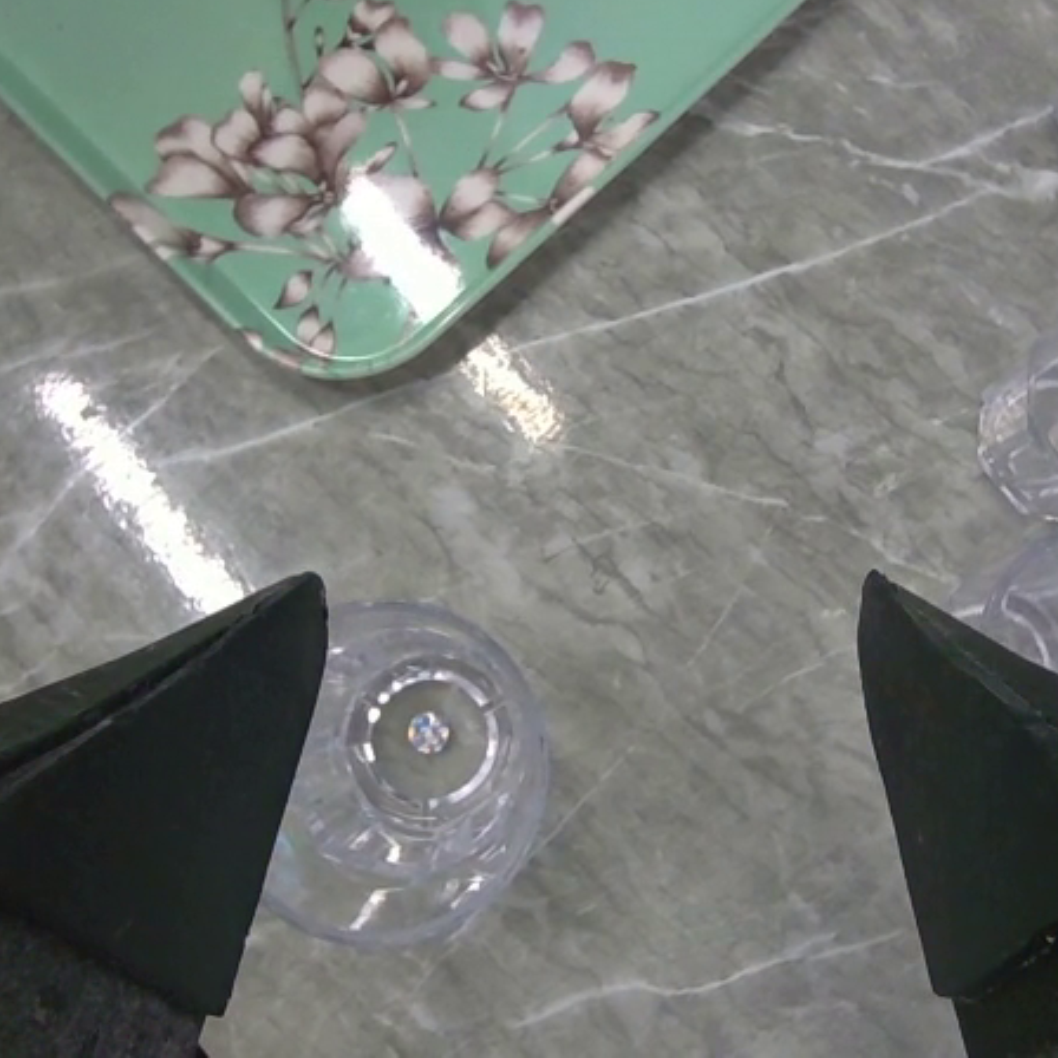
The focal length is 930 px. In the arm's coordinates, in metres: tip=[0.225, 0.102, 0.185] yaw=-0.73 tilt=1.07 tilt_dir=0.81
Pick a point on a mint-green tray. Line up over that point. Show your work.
Mint-green tray: at (348, 119)
Going straight down, the gripper lands at: (587, 640)
Error right in the picture ≈ -0.093 m
Error up in the picture ≈ 0.194 m
Picture right, in the arm's axes = (cos(yaw), sin(yaw)) = (cos(-0.73), sin(-0.73)) = (0.745, -0.667)
Picture up, in the arm's axes = (-sin(yaw), cos(yaw)) = (0.667, 0.745)
Move = error right × picture right + error up × picture up = -0.093 × (0.745, -0.667) + 0.194 × (0.667, 0.745) = (0.060, 0.207) m
Goal = tip + move = (0.225, 0.102) + (0.060, 0.207) = (0.285, 0.309) m
Length of the move = √(0.060² + 0.207²) = 0.216 m
Lined up to begin with (within 0.02 m)? 0.216 ≥ 0.02, so no
